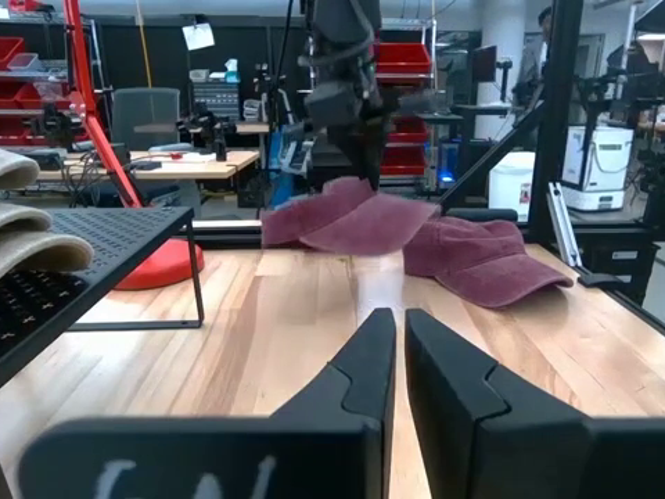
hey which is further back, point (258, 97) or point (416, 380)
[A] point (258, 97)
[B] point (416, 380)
A

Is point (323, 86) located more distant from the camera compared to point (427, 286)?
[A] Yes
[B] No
B

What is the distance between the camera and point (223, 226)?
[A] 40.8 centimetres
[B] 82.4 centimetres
B

